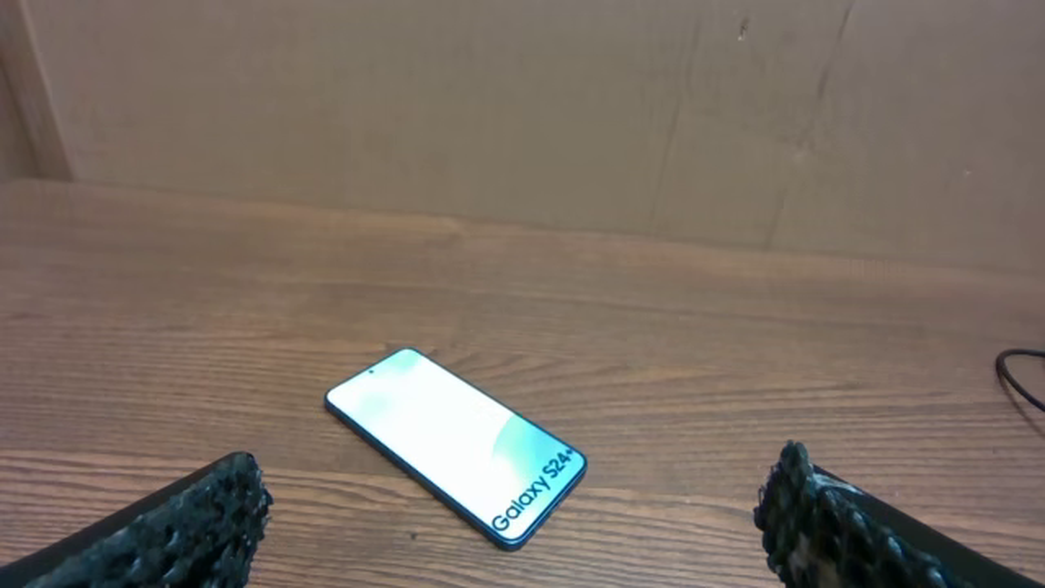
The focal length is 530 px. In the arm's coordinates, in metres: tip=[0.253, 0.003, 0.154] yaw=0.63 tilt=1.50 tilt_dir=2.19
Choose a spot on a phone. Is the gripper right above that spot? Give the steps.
Phone: pixel (495, 466)
Spot straight below the gripper: below the image
Error right in the image ≈ 0.003 m
Error up in the image ≈ 0.149 m
Image right, in the arm's axes = (cos(yaw), sin(yaw)) = (cos(0.63), sin(0.63)) = (0.808, 0.589)
Image up, in the arm's axes = (-sin(yaw), cos(yaw)) = (-0.589, 0.808)
Move = error right × image right + error up × image up = 0.003 × (0.808, 0.589) + 0.149 × (-0.589, 0.808) = (-0.085, 0.122) m
Goal = tip + move = (0.253, 0.003) + (-0.085, 0.122) = (0.168, 0.125) m
Length of the move = √((-0.085)² + 0.122²) = 0.149 m
Lined up (within 0.02 m)? 0.149 ≥ 0.02, so no
